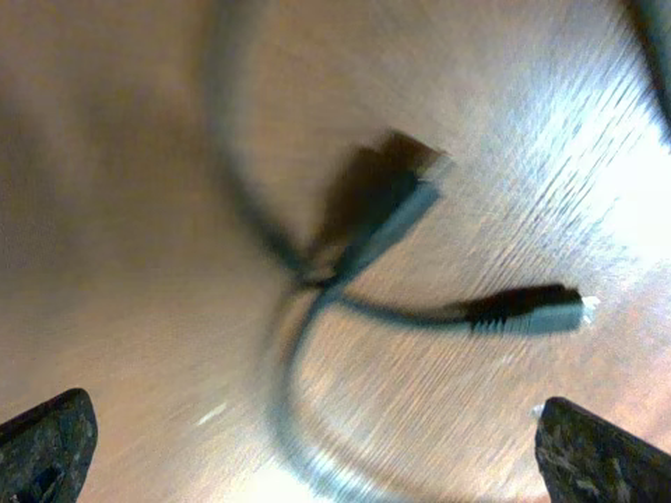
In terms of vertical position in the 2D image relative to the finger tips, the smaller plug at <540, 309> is further up.
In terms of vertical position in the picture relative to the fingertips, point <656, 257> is further up.
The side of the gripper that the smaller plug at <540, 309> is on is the right.
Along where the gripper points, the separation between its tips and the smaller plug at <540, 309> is 3.0 in.
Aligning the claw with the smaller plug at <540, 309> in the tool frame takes 3.3 in to the right and 0.8 in down.
